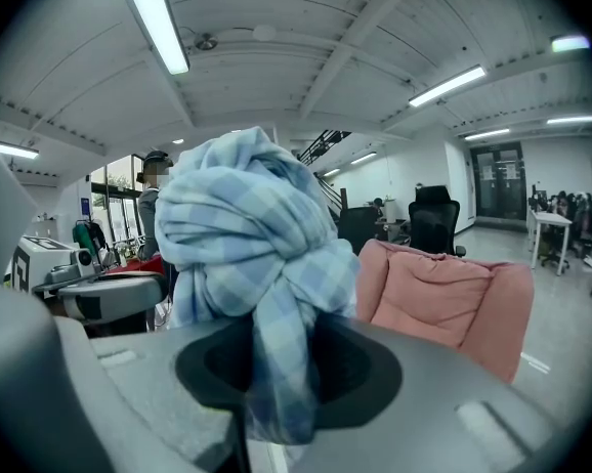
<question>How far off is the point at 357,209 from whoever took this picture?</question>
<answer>1.94 metres</answer>
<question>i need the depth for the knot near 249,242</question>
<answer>0.08 metres</answer>
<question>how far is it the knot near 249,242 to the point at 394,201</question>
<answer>5.39 metres</answer>
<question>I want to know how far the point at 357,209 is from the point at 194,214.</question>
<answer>2.09 metres</answer>
